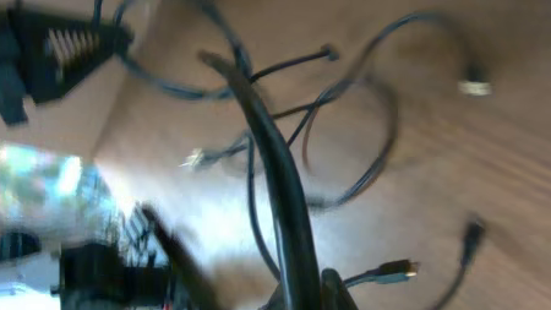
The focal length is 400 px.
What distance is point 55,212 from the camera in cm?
263.4

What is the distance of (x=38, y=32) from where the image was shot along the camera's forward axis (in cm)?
29.1

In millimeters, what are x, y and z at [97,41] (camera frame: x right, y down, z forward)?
(-137, -89, 321)

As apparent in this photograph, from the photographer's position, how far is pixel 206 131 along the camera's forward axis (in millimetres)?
669

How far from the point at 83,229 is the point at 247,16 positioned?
7.978ft

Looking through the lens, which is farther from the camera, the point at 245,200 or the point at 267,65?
the point at 267,65

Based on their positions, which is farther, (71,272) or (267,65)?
(267,65)

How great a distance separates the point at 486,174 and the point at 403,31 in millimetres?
188

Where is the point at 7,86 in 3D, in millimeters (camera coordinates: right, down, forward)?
(-178, -46, 282)

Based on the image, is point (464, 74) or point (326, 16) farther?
point (326, 16)

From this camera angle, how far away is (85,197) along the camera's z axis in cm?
269.7

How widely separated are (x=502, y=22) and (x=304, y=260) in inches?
14.38

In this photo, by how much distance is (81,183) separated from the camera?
2667 millimetres

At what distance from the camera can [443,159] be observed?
1.170ft

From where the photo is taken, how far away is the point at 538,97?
0.308 meters

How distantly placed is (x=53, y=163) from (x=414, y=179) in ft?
8.568

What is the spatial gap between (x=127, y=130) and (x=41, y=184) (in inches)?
78.28

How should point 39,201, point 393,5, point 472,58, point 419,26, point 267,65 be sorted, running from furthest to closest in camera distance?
point 39,201 → point 267,65 → point 393,5 → point 419,26 → point 472,58

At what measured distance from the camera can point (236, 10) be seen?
2.279ft

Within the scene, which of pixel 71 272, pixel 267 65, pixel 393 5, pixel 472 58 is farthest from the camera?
pixel 267 65

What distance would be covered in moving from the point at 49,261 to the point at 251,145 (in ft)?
0.914

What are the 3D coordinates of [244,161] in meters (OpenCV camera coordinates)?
(-0.043, 0.008, 0.576)

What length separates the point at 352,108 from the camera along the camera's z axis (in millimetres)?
452
